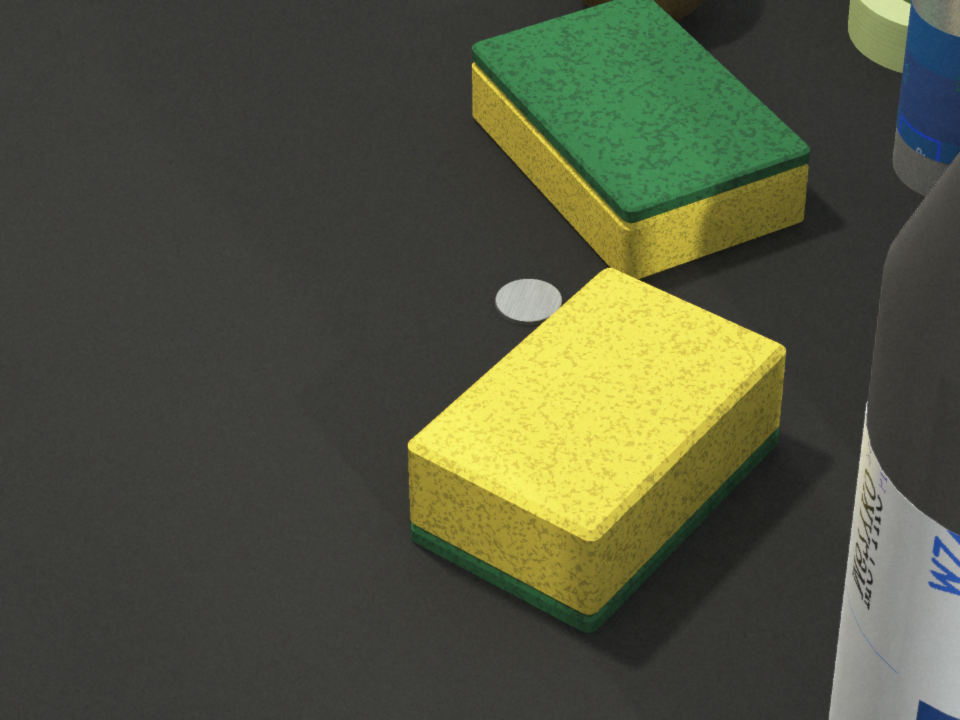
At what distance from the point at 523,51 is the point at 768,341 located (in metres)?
0.168

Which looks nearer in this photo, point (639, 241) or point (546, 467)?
point (546, 467)

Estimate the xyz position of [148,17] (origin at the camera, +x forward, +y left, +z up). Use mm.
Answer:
(907, 117, 121)

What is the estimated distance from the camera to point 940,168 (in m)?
0.814

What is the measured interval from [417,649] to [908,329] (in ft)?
0.759

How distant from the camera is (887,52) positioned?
87.5 cm

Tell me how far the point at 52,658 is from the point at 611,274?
192 millimetres

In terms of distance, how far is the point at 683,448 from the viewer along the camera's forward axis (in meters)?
0.683

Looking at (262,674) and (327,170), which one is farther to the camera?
(327,170)

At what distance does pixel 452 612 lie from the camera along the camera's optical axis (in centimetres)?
68.8

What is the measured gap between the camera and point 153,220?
2.685ft

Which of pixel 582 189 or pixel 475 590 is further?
pixel 582 189

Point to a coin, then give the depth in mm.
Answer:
[528,301], 783 mm

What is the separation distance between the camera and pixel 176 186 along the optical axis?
0.832 meters

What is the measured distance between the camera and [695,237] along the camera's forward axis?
2.599 ft

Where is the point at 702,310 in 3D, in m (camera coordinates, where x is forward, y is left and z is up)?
(0.724, -0.063, 0.014)

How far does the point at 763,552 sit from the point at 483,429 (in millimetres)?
85

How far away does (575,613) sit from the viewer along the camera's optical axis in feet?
2.229
